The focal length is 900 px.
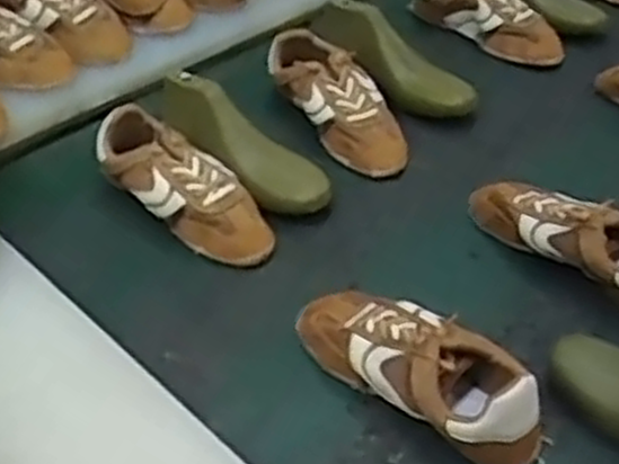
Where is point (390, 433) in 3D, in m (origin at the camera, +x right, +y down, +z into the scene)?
(0.063, 0.155, 0.698)

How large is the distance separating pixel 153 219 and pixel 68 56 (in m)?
0.243

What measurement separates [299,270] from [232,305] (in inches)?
2.66

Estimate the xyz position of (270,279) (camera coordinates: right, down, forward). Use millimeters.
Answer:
(-35, 43, 836)

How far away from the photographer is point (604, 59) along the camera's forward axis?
3.677ft

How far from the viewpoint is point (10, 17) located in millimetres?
1034

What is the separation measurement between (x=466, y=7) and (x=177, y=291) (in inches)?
22.38

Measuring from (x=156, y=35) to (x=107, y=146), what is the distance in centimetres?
21.7

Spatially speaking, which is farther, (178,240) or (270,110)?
(270,110)

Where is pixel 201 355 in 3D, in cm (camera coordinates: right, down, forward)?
(-8.9, 10.3, 77.7)

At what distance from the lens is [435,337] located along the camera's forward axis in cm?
68.2

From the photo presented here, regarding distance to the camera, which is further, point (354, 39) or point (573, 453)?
point (354, 39)

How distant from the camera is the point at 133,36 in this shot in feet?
3.494

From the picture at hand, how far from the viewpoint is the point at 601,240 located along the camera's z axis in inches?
30.77

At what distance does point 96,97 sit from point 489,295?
18.79 inches

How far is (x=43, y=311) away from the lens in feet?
2.466

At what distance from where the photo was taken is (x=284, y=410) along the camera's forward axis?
715 millimetres

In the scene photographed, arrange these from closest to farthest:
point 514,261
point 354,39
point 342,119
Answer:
1. point 514,261
2. point 342,119
3. point 354,39

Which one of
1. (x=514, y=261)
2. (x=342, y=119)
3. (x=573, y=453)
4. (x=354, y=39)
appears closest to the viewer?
(x=573, y=453)

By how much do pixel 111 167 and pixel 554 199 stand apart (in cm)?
42.7

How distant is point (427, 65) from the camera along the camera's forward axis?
1044 millimetres

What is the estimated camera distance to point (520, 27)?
43.64 inches
